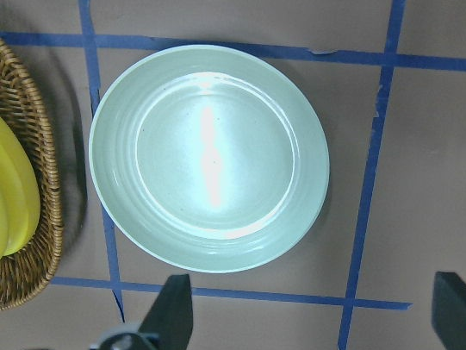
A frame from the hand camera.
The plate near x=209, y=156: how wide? roughly 19.5 centimetres
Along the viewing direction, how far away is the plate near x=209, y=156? roughly 34.6 centimetres
